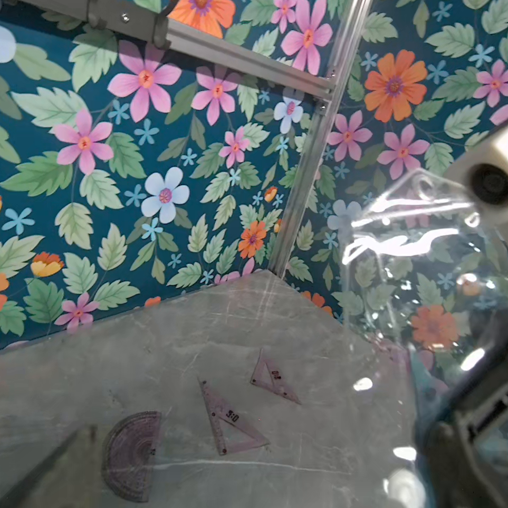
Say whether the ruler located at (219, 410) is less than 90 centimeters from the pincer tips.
yes
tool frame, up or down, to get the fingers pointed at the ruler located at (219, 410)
down
